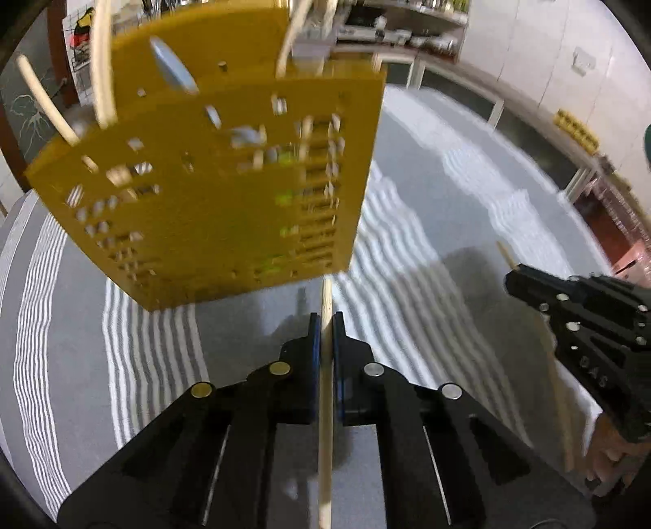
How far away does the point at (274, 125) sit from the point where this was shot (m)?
I'd say 0.069 m.
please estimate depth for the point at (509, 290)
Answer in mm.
Maybe 132 mm.
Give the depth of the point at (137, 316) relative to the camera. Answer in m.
Roughly 0.140 m from the viewpoint.
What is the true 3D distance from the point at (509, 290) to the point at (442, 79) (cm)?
It comes to 135.8 cm.
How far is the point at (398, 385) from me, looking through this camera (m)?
About 0.067 m.
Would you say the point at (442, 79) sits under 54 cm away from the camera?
No
